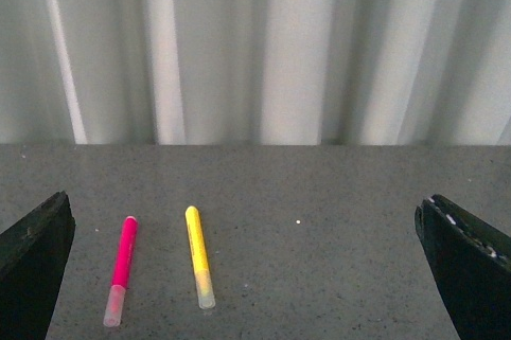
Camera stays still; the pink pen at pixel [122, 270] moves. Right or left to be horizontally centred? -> right
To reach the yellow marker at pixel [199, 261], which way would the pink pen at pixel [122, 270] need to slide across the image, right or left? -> right
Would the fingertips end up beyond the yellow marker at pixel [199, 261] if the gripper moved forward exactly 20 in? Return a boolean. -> true
